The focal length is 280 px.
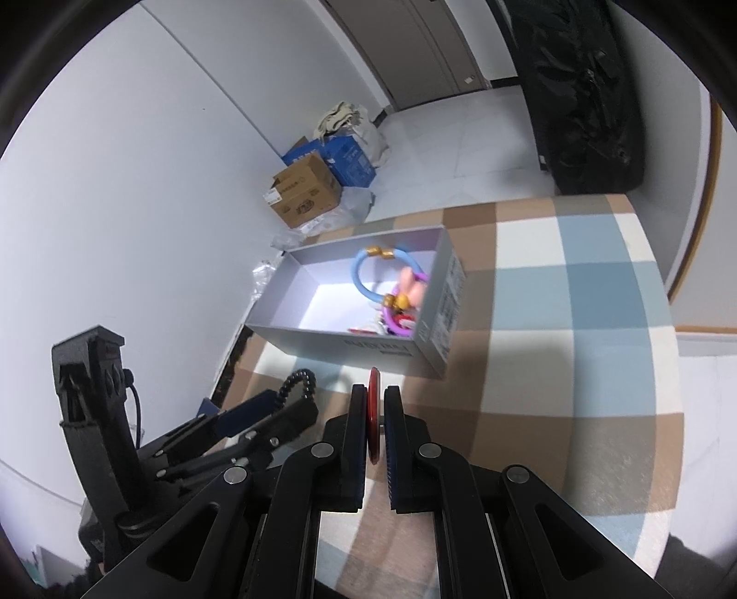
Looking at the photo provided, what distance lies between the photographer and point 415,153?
1.35 m

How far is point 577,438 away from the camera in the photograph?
0.13m

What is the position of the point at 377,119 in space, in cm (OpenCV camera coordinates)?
(0.5, -166.5, 192.4)

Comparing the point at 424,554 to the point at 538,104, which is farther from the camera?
the point at 538,104

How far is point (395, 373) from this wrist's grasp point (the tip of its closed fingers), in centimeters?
9.6

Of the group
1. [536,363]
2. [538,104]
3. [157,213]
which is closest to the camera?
[536,363]

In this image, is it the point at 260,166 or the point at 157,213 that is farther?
the point at 260,166

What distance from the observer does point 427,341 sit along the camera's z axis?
0.572 feet

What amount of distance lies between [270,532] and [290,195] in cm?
119.8

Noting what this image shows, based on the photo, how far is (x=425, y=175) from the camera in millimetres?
1167

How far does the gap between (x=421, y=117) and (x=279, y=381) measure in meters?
2.11

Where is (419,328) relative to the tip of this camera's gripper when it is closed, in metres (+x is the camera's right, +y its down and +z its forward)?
(0.024, -0.032, 0.035)

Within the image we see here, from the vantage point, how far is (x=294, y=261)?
30.4 cm

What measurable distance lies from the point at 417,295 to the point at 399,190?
1.13 meters

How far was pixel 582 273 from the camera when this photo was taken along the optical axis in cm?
18.3

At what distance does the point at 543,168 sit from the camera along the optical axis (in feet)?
2.64

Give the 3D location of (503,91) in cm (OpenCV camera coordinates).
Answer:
(93.9, -169.9, 143.0)

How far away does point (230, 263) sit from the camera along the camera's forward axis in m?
1.02

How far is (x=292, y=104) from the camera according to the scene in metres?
1.20

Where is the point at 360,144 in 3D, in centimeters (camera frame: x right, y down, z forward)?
(-8.5, -91.5, 127.5)

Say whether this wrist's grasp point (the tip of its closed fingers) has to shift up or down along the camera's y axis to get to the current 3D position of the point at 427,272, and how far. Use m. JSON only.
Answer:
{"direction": "up", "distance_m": 0.078}

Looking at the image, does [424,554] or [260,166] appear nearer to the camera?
[424,554]

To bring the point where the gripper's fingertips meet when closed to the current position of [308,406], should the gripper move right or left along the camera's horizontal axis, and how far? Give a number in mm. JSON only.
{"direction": "left", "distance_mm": 43}

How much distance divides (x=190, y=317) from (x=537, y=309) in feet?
3.50

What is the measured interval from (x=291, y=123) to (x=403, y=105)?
1273 millimetres

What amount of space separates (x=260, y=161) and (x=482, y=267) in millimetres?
1261

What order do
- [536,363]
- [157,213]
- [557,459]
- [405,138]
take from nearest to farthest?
[557,459] < [536,363] < [157,213] < [405,138]
